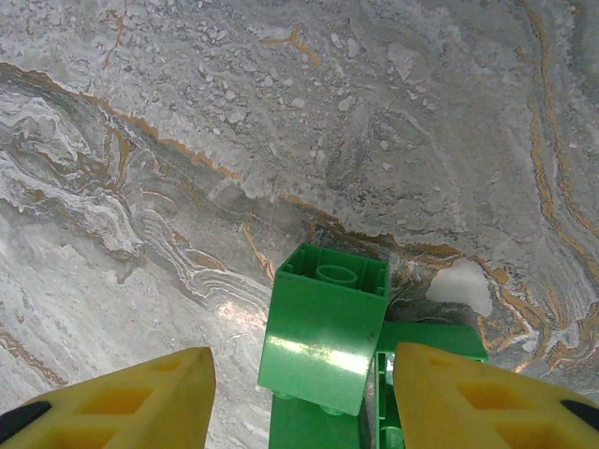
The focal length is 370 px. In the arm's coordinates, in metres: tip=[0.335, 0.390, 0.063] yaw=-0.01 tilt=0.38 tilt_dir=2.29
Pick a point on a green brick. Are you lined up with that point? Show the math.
Green brick: at (323, 333)
Spot straight below the gripper: (314, 344)
Offset right in the image ≈ 0.002 m
Offset up in the image ≈ 0.003 m
Image right, in the arm's axes = (cos(yaw), sin(yaw)) = (cos(-0.01), sin(-0.01)) = (1.000, -0.010)
Image up, in the arm's axes = (-sin(yaw), cos(yaw)) = (0.010, 1.000)
Move = offset right × image right + offset up × image up = 0.002 × (1.000, -0.010) + 0.003 × (0.010, 1.000) = (0.002, 0.003) m
New position = tip + move = (0.335, 0.390) + (0.002, 0.003) = (0.337, 0.393) m
Distance to move = √(0.002² + 0.003²) = 0.004 m
Lined up (within 0.02 m)? 0.004 < 0.02, so yes
